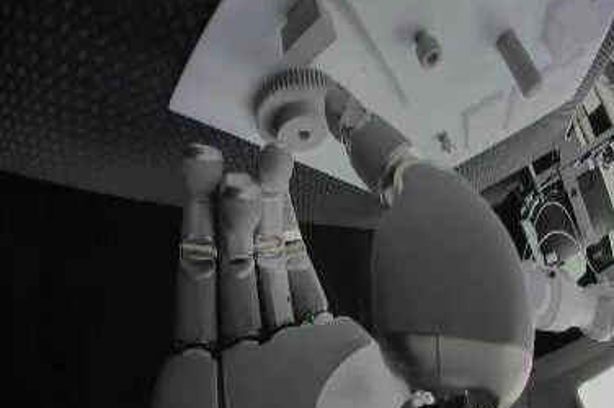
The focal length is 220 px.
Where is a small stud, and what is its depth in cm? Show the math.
Position in the image: (425, 48)
Edges: (419, 29), (434, 66)
Apparent size = √((434 − 419)² + (66 − 29)²) = 40 px
True size ≈ 1.7 cm
Depth = focal length × true size / apparent size = 220 × 1.7 / 40 = 9.3 cm
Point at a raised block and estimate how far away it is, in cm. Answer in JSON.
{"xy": [309, 23], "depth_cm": 7.6}
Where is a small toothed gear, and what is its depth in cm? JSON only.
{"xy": [291, 106], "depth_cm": 12.7}
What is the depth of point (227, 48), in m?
0.10
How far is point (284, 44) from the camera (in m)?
0.08
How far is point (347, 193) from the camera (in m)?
0.34
